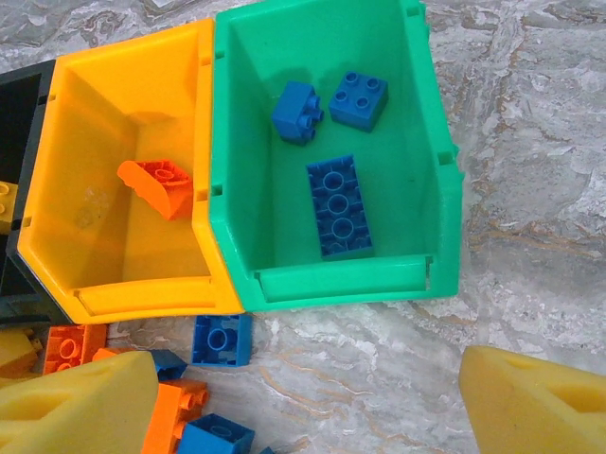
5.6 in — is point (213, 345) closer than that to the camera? no
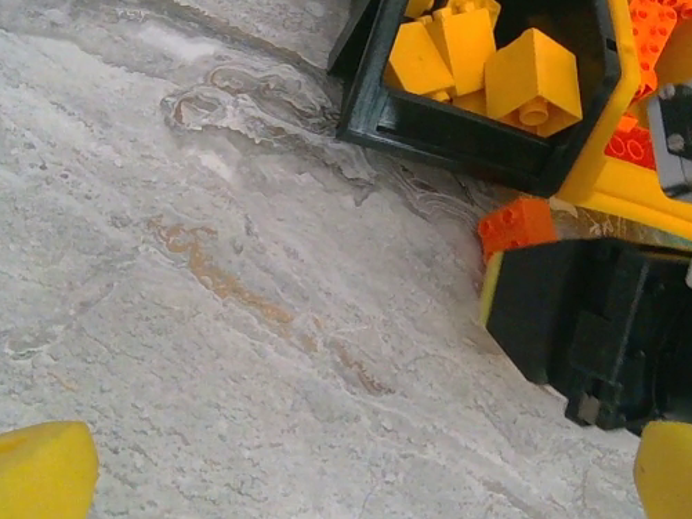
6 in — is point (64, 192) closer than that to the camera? no
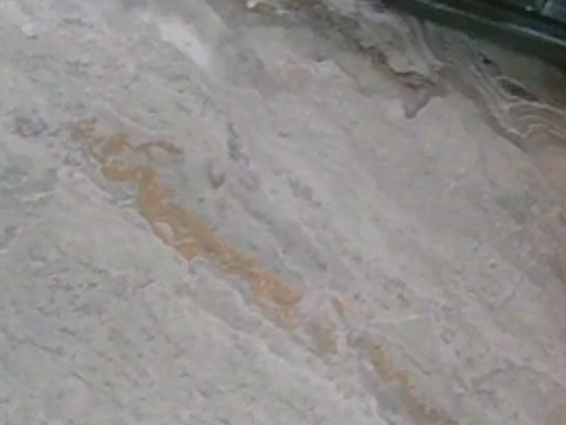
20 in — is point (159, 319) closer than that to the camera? yes
